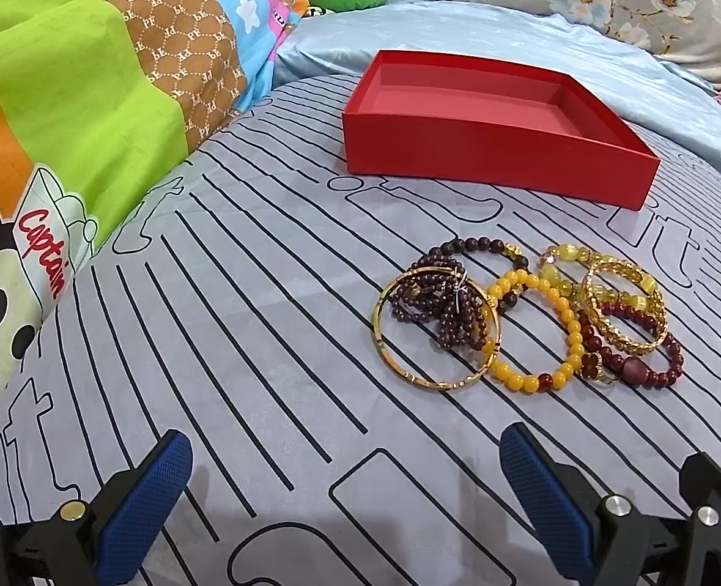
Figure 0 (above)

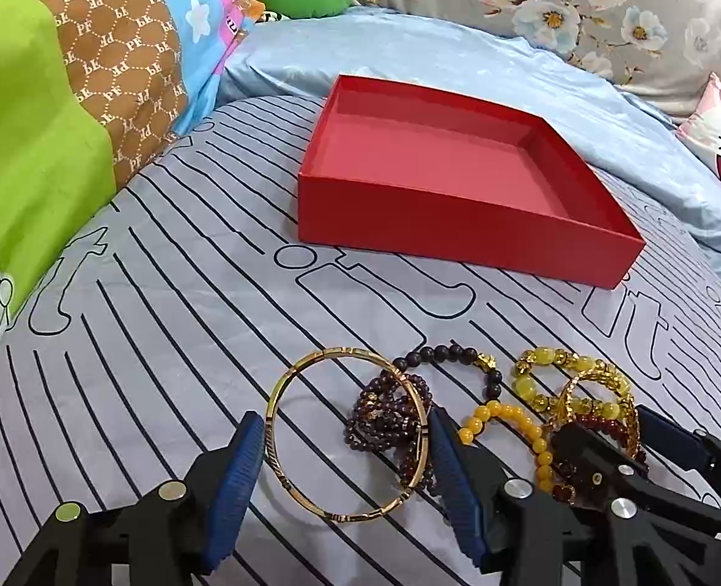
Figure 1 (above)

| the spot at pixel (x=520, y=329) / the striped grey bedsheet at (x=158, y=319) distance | 204 mm |
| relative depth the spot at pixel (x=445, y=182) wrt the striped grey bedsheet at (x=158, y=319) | 130 mm |
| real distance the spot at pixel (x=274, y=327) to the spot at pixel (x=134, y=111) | 242 mm |
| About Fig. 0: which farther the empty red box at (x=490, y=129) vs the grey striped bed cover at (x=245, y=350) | the empty red box |
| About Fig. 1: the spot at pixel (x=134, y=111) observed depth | 255 mm |
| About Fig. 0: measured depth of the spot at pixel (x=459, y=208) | 235 mm |
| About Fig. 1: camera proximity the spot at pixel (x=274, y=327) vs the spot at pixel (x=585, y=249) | the spot at pixel (x=274, y=327) |
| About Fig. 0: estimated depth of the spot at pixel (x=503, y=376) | 154 mm |
